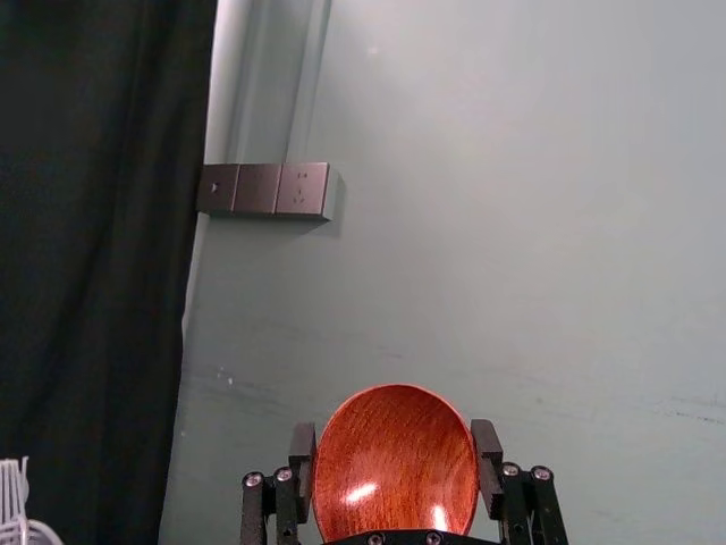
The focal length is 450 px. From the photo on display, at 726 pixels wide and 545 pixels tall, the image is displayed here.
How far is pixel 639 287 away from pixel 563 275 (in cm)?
9.0

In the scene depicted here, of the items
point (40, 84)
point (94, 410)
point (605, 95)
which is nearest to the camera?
point (605, 95)

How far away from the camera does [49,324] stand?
67.8 centimetres

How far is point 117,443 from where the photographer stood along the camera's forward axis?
29.91 inches

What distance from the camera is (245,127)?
826 millimetres

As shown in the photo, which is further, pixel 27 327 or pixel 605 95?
pixel 27 327

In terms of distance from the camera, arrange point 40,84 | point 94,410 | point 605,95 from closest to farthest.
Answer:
point 605,95 → point 40,84 → point 94,410

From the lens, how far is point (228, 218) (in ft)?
2.668

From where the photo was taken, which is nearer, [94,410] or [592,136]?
[592,136]

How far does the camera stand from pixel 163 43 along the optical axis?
772 millimetres

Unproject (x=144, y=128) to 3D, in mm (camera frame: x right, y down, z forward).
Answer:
(-372, -247, 758)

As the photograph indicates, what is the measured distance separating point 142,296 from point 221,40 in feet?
1.619

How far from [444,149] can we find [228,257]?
418 millimetres

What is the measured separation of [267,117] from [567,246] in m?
0.554

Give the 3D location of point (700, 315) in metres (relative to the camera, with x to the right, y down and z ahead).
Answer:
(0.406, 0.050, 0.532)

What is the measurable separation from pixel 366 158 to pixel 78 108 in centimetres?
45.2

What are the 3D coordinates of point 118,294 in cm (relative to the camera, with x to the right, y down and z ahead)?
(-40.6, 3.5, 74.0)

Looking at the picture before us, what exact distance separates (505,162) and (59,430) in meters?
0.799

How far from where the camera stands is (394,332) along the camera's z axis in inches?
26.51

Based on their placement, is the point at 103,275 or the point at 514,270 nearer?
the point at 514,270

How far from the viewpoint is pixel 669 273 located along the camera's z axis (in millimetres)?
548

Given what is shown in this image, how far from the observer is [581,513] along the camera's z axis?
0.557 metres

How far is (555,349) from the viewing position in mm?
588
